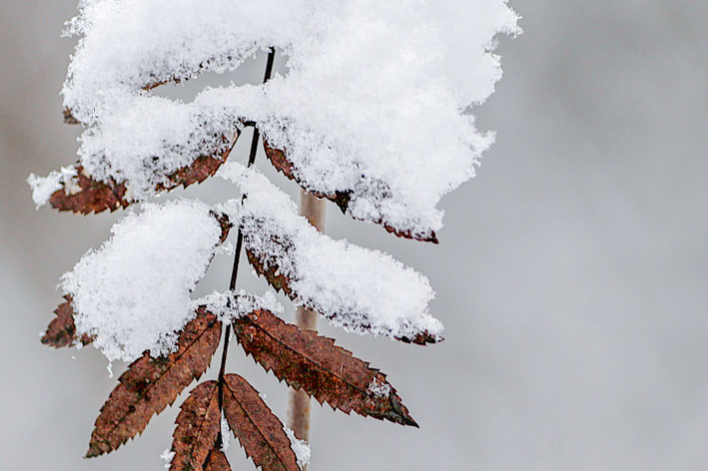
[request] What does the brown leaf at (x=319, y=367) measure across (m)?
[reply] 0.010
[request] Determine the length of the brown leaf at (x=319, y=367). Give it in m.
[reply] 0.038
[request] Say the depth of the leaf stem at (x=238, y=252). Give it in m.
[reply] 0.209
